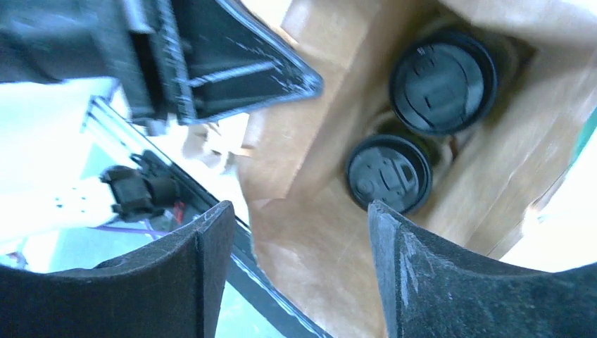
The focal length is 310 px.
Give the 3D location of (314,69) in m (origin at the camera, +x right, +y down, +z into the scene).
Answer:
(0.006, -0.063, 0.185)

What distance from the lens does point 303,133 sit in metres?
0.210

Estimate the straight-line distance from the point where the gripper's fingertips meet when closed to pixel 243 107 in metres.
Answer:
0.067

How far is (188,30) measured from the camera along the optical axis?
14.3cm

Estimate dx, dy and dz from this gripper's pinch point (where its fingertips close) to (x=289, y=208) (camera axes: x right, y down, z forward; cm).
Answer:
(-1.0, 1.2, 9.4)

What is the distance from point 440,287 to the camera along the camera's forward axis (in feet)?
0.231

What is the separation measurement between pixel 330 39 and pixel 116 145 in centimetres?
63.6

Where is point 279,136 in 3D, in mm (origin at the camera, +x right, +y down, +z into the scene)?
(-16, -25, 205)

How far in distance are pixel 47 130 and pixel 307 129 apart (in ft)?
2.271

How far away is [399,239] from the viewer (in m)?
0.100

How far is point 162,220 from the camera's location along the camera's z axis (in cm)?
59.1

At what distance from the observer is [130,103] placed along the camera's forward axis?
0.448 ft

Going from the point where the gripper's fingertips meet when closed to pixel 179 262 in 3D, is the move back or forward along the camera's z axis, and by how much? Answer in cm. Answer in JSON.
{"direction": "back", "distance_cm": 6.7}

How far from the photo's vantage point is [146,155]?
2.020ft

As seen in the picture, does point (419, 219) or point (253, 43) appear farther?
point (419, 219)

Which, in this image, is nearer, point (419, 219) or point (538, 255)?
point (419, 219)

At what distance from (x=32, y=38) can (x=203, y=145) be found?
0.406 meters

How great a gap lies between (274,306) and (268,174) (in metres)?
0.381

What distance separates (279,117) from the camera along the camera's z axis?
0.647ft

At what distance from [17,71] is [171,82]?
0.063 metres

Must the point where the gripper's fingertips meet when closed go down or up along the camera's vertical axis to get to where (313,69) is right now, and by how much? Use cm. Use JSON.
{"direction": "up", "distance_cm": 7.8}

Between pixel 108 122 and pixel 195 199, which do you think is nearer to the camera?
pixel 195 199

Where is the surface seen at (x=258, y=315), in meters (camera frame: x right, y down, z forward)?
(-0.081, 0.249, 0.539)

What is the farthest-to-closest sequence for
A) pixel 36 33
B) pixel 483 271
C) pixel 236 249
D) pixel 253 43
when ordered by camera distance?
pixel 236 249 → pixel 253 43 → pixel 36 33 → pixel 483 271

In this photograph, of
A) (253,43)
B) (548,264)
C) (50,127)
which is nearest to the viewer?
(253,43)

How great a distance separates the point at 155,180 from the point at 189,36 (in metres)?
0.471

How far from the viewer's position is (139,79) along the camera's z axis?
132mm
